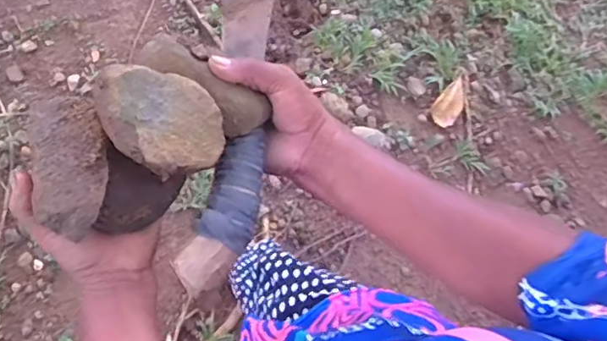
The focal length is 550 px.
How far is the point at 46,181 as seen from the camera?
0.357m

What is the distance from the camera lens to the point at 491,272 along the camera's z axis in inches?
15.99

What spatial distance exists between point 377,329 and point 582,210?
151.5cm

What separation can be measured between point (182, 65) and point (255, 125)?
2.86 inches

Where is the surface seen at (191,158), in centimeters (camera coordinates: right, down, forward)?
(-7.9, -0.8, 37.9)

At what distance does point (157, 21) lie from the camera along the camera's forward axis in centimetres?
164.6

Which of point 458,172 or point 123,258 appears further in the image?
point 458,172

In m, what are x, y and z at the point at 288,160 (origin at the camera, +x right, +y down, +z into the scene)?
(-0.014, -0.009, 0.437)

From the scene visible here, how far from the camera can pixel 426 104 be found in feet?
5.765

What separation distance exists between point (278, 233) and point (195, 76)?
43.33 inches

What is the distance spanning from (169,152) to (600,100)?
1.969 m

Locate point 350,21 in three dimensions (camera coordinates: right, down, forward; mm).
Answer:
(146, -485, 1791)

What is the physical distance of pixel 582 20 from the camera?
2.150 meters

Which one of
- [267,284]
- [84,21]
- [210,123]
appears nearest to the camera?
[210,123]

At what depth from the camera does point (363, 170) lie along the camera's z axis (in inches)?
16.60

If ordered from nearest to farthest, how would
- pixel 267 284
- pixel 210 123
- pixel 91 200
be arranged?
pixel 91 200 → pixel 210 123 → pixel 267 284

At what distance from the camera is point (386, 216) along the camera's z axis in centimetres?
42.4

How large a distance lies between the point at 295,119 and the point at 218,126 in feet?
0.199

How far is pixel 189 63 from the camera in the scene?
0.399 meters

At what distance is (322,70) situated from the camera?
170.7 cm

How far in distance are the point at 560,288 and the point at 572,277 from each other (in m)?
0.011

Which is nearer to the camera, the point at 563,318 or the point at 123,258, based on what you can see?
the point at 563,318
